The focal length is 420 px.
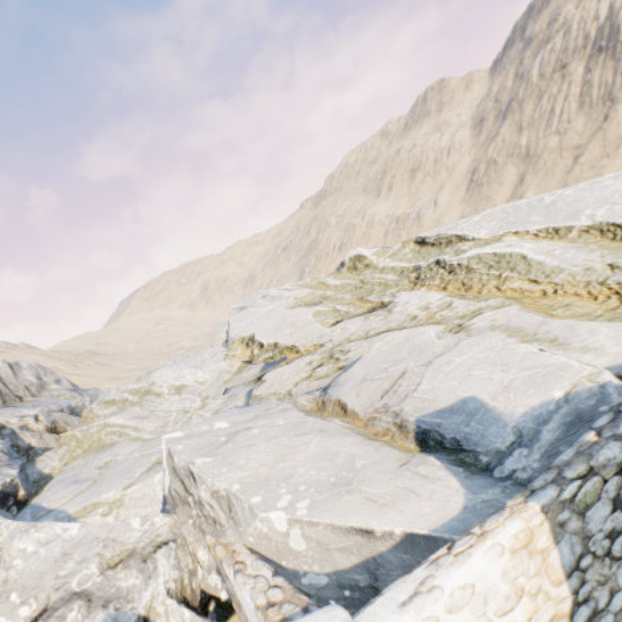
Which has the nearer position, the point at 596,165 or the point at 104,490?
the point at 104,490

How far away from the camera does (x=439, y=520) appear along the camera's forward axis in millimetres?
4989

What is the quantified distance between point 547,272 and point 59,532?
11521 mm

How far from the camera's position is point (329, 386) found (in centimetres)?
851

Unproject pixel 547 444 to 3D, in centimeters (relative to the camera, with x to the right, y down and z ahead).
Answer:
(304, 175, 559)

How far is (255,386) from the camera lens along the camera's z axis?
11.8 m

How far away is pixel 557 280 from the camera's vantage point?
10.5 metres

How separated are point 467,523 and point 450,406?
1.96 m

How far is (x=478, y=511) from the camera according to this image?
5.08 meters

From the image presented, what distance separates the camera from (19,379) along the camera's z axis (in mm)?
23880

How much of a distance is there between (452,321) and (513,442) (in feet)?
15.7

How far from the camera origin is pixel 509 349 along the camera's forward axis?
673cm

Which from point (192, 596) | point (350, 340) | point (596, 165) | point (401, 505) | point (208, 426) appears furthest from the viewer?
point (596, 165)

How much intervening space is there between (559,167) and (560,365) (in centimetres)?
4624

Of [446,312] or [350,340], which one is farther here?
[350,340]

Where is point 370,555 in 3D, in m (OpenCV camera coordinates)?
(0.74, 3.05, 5.14)

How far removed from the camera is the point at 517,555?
3.85 m

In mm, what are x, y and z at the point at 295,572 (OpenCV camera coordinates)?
(-224, 3585, 5558)

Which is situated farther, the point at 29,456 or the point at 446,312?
the point at 29,456

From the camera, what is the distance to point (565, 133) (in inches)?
1864

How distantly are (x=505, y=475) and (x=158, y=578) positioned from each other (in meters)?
4.94

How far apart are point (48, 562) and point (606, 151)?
48.6 metres

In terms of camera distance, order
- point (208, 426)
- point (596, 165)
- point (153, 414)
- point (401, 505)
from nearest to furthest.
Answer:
1. point (401, 505)
2. point (208, 426)
3. point (153, 414)
4. point (596, 165)
